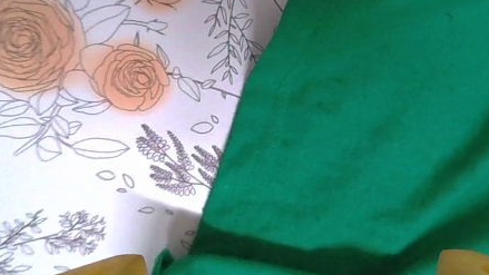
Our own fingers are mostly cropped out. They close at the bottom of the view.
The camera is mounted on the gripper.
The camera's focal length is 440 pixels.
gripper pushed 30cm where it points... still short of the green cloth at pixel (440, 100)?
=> No
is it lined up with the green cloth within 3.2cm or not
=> No
